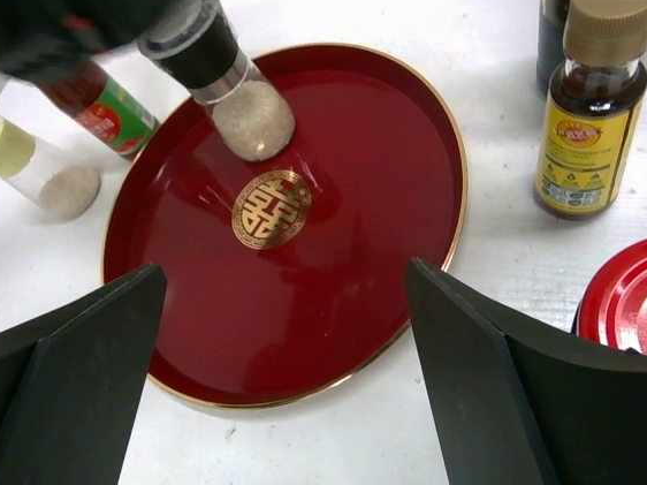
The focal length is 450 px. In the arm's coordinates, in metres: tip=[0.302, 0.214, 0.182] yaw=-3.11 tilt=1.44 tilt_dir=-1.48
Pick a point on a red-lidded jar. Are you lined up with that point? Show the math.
Red-lidded jar: at (621, 315)
Spot straight below the gripper: (398, 369)
Gap right in the picture ≈ 0.093 m
Gap up in the picture ≈ -0.021 m, after correcting for the viewing angle (in raw pixels, the point is above the landing spot)
Picture right, in the arm's axes = (cos(yaw), sin(yaw)) = (cos(-3.11), sin(-3.11)) = (-1.000, -0.032)
Picture up, in the arm's axes = (-sin(yaw), cos(yaw)) = (0.032, -1.000)
Move = gap right × picture right + gap up × picture up = 0.093 × (-1.000, -0.032) + (-0.021) × (0.032, -1.000) = (-0.094, 0.018) m
Target = tip + move = (0.302, 0.214) + (-0.094, 0.018) = (0.208, 0.232) m
Length of the move = √((-0.094)² + 0.018²) = 0.096 m
Lined up (within 0.02 m)? 0.096 ≥ 0.02, so no
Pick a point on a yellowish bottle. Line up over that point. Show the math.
Yellowish bottle: at (600, 82)
Spot straight below the gripper: (398, 369)
Gap right in the picture ≈ 0.122 m
Gap up in the picture ≈ 0.078 m
Picture right, in the arm's axes = (cos(yaw), sin(yaw)) = (cos(-3.11), sin(-3.11)) = (-1.000, -0.032)
Picture up, in the arm's axes = (-sin(yaw), cos(yaw)) = (0.032, -1.000)
Move = gap right × picture right + gap up × picture up = 0.122 × (-1.000, -0.032) + 0.078 × (0.032, -1.000) = (-0.120, -0.082) m
Target = tip + move = (0.302, 0.214) + (-0.120, -0.082) = (0.182, 0.132) m
Length of the move = √((-0.120)² + (-0.082)²) = 0.145 m
Already lined up (within 0.02 m)? 0.145 ≥ 0.02, so no
